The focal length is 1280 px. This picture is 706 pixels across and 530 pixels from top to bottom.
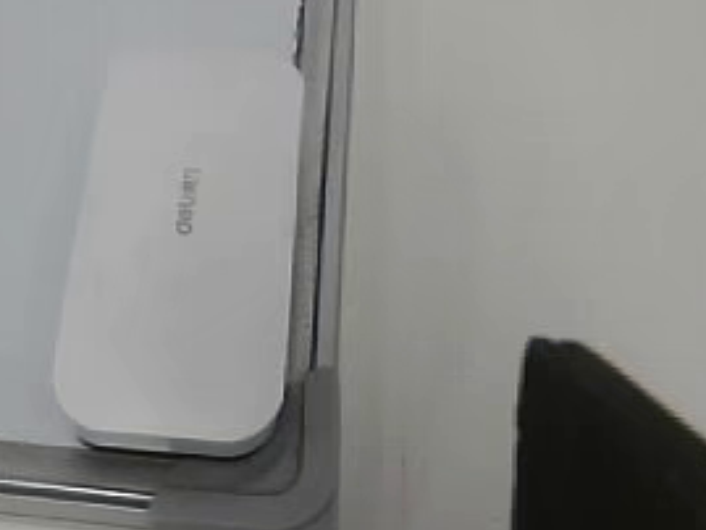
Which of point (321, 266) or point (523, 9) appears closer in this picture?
point (321, 266)

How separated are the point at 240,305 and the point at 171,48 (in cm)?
11.4

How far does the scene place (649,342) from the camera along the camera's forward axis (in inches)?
14.93

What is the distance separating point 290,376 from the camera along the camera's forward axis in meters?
0.350

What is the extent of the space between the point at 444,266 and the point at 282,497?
93 mm

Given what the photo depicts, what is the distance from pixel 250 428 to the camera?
321 millimetres

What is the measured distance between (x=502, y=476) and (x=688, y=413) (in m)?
0.056

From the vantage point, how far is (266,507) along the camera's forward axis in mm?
328

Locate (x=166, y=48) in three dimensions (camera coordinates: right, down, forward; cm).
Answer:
(-6.1, -7.1, 41.6)

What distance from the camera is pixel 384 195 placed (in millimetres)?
400

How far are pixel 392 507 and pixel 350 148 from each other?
118 mm

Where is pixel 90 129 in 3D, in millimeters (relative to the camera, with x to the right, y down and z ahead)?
(-82, -42, 396)

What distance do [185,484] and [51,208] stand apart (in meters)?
0.100

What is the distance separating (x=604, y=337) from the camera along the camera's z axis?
1.244 feet

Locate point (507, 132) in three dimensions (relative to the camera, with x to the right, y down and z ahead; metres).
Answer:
(0.049, -0.042, 0.417)

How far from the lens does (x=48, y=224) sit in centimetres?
37.7

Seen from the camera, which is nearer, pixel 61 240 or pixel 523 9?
pixel 61 240

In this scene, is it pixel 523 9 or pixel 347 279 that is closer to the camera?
pixel 347 279

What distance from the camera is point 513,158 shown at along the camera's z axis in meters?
0.411

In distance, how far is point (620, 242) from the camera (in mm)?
397

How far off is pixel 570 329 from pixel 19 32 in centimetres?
20.1
